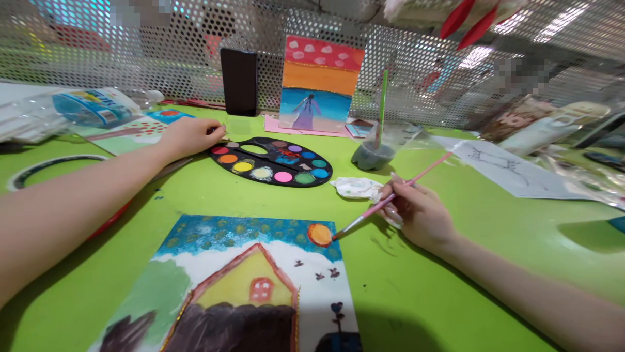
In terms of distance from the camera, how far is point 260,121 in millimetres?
399

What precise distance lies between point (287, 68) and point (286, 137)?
7.46 inches

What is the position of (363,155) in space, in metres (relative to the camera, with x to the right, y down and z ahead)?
(0.091, -0.050, 0.312)

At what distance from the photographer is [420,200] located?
18.1 centimetres

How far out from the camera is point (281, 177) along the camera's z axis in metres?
0.250

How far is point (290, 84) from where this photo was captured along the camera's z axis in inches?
13.98

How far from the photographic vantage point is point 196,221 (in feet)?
0.543

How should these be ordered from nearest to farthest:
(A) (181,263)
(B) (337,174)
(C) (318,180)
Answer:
(A) (181,263) < (C) (318,180) < (B) (337,174)

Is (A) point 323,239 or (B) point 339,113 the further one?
(B) point 339,113

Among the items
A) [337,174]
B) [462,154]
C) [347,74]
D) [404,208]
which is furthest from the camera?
[462,154]

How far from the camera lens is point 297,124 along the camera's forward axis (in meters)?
0.400

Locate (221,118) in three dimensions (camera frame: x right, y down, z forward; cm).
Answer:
(-22.4, -18.9, 38.1)

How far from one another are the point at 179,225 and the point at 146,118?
1.079 ft

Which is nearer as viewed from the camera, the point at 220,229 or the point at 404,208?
the point at 220,229

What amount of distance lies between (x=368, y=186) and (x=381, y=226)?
7.5 centimetres

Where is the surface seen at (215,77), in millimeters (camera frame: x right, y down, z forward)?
(-239, -323, 382)

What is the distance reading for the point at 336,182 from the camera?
0.865 feet

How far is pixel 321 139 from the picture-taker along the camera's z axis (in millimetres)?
383

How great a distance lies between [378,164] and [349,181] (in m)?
0.085

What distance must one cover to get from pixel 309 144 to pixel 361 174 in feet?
0.443

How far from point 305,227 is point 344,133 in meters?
0.342

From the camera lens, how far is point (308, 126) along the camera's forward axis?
409 mm

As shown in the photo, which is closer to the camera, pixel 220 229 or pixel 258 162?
pixel 220 229
